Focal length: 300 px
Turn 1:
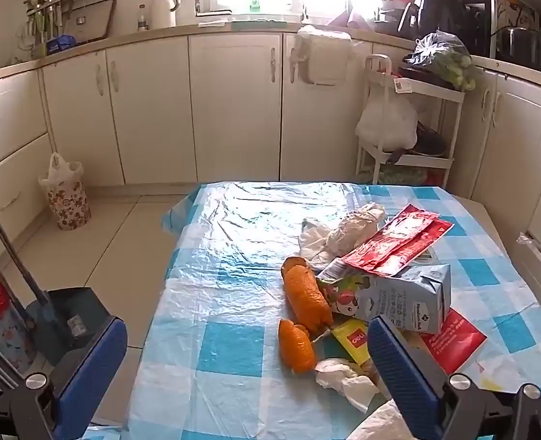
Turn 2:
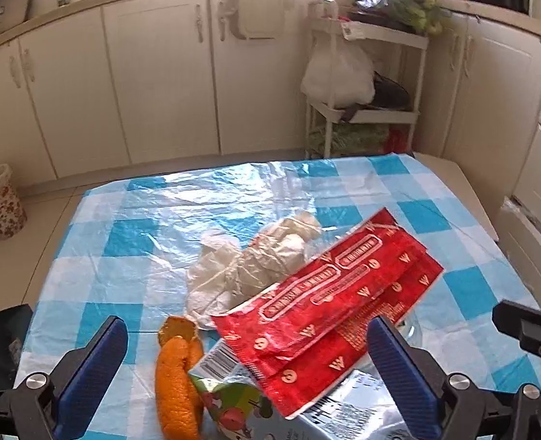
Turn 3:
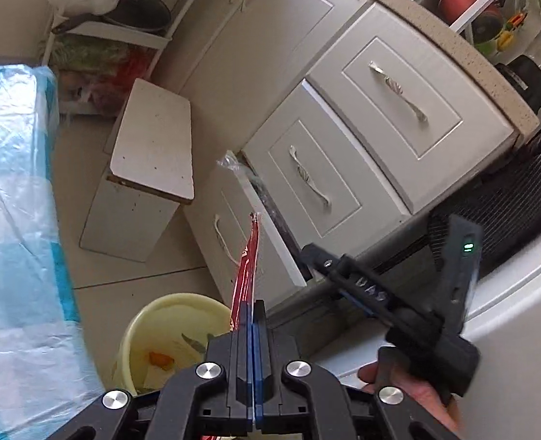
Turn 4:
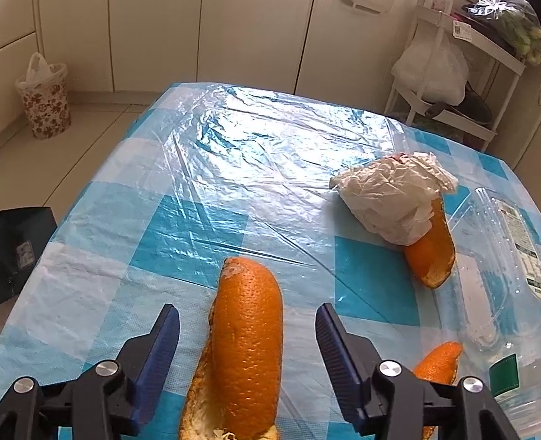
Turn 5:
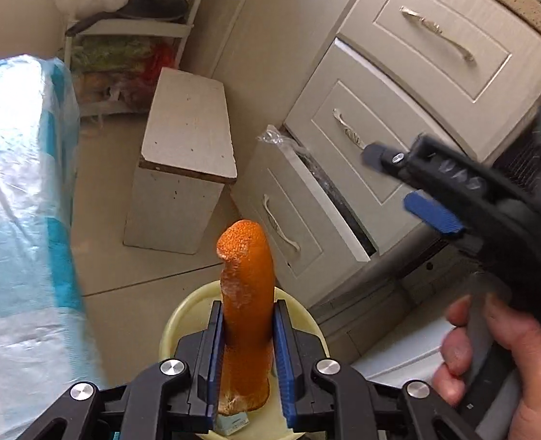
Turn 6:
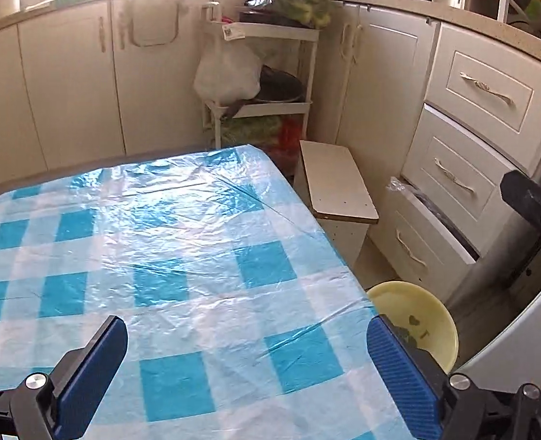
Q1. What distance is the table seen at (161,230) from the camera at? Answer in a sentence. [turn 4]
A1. The z-distance from the camera to the table seen at (161,230) is 162 mm.

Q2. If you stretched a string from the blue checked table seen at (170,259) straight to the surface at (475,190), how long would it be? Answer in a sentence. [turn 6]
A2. A straight line from the blue checked table seen at (170,259) to the surface at (475,190) would be 619 mm long.

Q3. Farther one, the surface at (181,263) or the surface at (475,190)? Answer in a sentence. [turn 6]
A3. From the camera's viewpoint, the farther of the surface at (181,263) and the surface at (475,190) is the surface at (475,190).

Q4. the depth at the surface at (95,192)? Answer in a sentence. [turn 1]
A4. The z-distance from the camera to the surface at (95,192) is 1308 mm.

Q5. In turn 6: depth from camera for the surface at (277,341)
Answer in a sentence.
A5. The camera's distance to the surface at (277,341) comes out to 245 mm.

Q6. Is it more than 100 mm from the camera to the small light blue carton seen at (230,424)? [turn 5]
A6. yes

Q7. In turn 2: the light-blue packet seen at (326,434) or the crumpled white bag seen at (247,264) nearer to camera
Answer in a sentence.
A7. Out of the light-blue packet seen at (326,434) and the crumpled white bag seen at (247,264), closest to the camera is the light-blue packet.

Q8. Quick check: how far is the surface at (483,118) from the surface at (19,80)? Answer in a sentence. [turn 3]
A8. The distance separating the surface at (483,118) and the surface at (19,80) is roughly 575 mm.

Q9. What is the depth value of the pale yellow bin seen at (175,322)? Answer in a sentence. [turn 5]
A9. The camera's distance to the pale yellow bin seen at (175,322) comes out to 300 mm.

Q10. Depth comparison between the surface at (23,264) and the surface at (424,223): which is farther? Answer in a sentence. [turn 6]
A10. Of the surface at (23,264) and the surface at (424,223), the more distant from the viewpoint is the surface at (424,223).

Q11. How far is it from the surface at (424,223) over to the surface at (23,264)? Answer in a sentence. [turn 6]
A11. The estimated distance from the surface at (23,264) to the surface at (424,223) is 785 mm.

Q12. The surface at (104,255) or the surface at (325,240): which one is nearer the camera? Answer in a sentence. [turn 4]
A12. Of the surface at (325,240) and the surface at (104,255), the one nearer the lens is the surface at (104,255).

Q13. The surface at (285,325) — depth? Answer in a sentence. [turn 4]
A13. From the lens, the surface at (285,325) is about 138 mm away.

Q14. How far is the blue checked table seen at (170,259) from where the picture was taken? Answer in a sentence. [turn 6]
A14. From where the picture was taken, the blue checked table seen at (170,259) is about 305 mm away.

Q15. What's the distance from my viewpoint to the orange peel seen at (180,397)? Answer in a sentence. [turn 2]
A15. The orange peel seen at (180,397) appears at a camera distance of 139 mm.

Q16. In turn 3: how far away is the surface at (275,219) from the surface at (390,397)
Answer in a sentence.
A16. Between the surface at (390,397) and the surface at (275,219), the distance is 540 mm.

